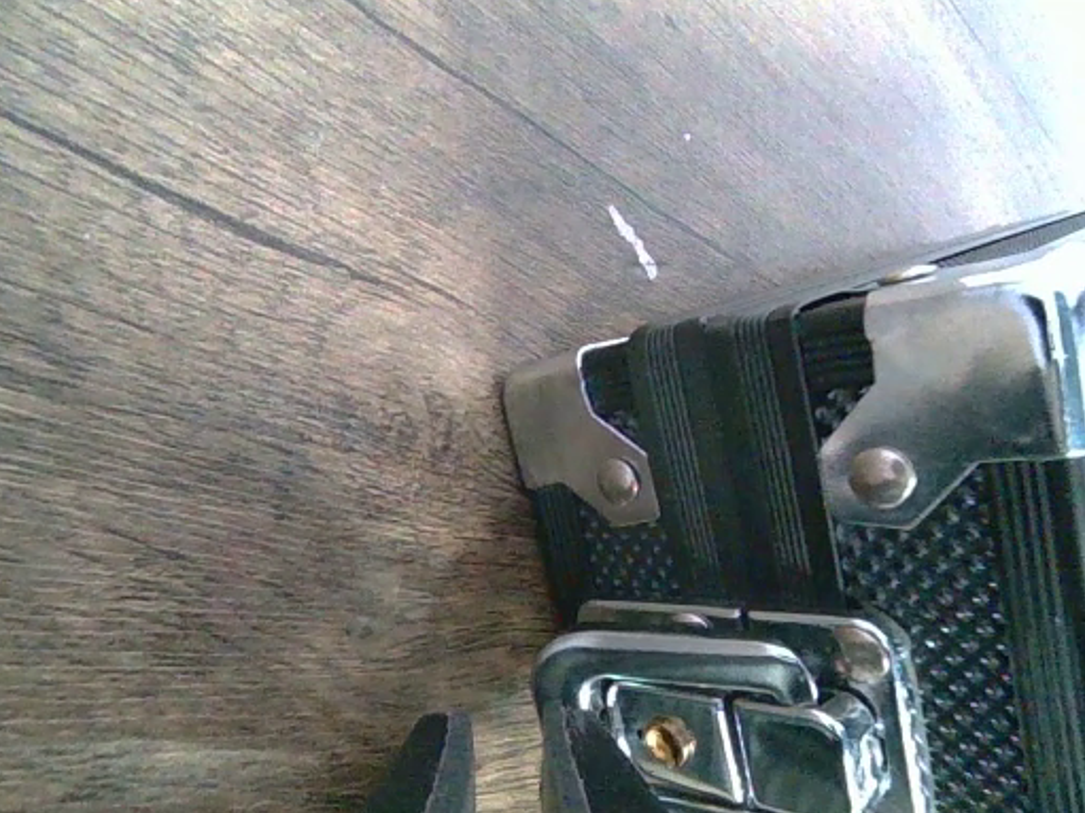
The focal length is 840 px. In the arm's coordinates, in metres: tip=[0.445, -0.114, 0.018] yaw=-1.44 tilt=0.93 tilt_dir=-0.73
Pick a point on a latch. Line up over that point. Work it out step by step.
Latch: pixel (771, 727)
Going straight down, the gripper lands at: (457, 750)
Gap right in the picture ~ 0.008 m
Gap up in the picture ~ 0.006 m
Picture right, in the arm's axes = (cos(yaw), sin(yaw)) = (cos(-1.44), sin(-1.44)) = (0.130, -0.991)
Picture up, in the arm's axes = (-sin(yaw), cos(yaw)) = (0.991, 0.130)
Move = gap right * picture right + gap up * picture up = 0.008 * (0.130, -0.991) + 0.006 * (0.991, 0.130) = (0.007, -0.007) m
Target = tip + move = (0.445, -0.114) + (0.007, -0.007) = (0.452, -0.121) m
Distance to move = sqrt(0.007**2 + (-0.007)**2) = 0.010 m
Lined up before the move (within 0.02 m)? 0.010 < 0.02, so yes
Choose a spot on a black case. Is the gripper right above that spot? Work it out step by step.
Black case: pixel (1030, 589)
Going straight down, the gripper lands at: (457, 750)
Gap right in the picture ~ 0.015 m
Gap up in the picture ~ 0.019 m
Picture right, in the arm's axes = (cos(yaw), sin(yaw)) = (cos(-1.44), sin(-1.44)) = (0.130, -0.991)
Picture up, in the arm's axes = (-sin(yaw), cos(yaw)) = (0.991, 0.130)
Move = gap right * picture right + gap up * picture up = 0.015 * (0.130, -0.991) + 0.019 * (0.991, 0.130) = (0.021, -0.012) m
Target = tip + move = (0.445, -0.114) + (0.021, -0.012) = (0.466, -0.126) m
Distance to move = sqrt(0.021**2 + (-0.012)**2) = 0.024 m
Lined up (within 0.02 m)? 0.024 >= 0.02, so no
